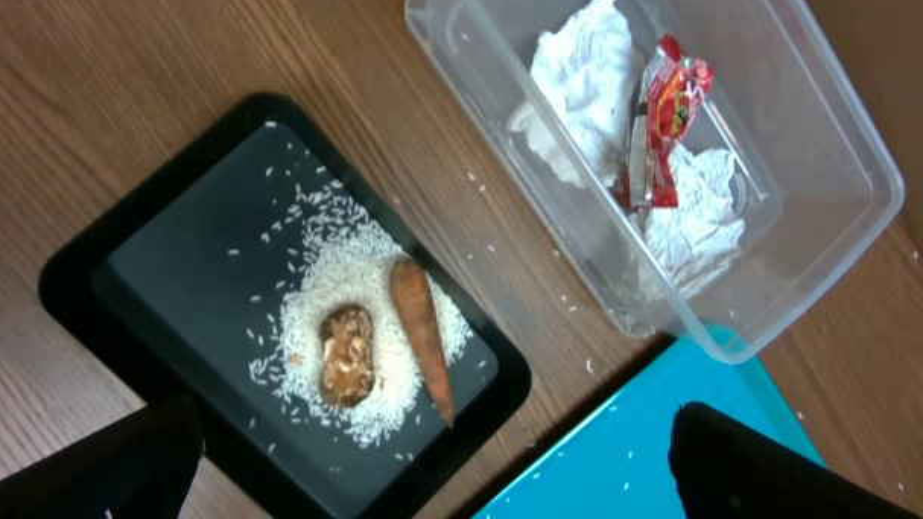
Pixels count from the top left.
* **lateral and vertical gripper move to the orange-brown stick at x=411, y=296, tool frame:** 0.018 meters left / 0.102 meters down
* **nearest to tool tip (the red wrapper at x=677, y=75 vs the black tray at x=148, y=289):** the black tray
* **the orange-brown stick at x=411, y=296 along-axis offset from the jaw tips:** 0.210 meters
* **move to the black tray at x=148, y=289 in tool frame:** 0.188 meters left / 0.093 meters down / 0.202 meters forward
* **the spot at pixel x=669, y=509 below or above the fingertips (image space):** below
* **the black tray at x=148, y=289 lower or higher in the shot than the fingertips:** higher
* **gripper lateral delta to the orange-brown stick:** 0.018 meters left
